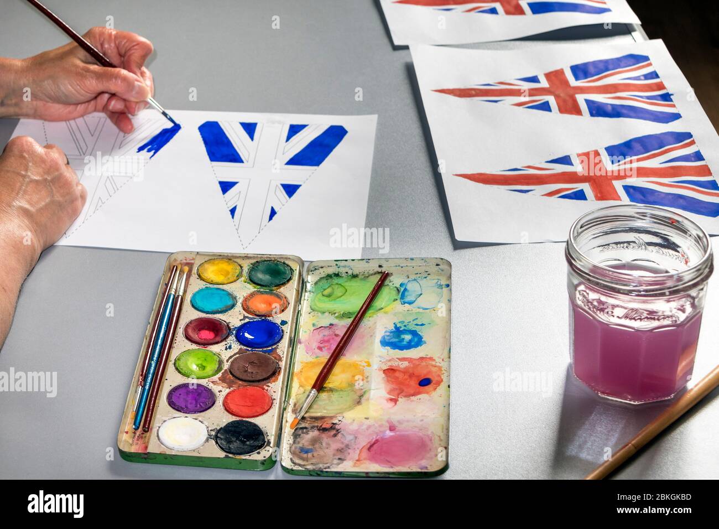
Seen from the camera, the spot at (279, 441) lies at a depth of 0.754 meters.
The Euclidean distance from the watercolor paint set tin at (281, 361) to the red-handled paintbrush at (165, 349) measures 0.080 meters.
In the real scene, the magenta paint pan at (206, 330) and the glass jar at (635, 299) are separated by 0.291 meters, point to point.
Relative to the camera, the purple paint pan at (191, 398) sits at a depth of 0.774 meters.
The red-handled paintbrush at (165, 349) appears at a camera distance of 0.801 meters.
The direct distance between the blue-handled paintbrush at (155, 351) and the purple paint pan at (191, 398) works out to 0.048 meters.
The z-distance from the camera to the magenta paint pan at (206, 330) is 0.814 meters.
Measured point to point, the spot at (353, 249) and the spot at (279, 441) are 0.194 meters apart.
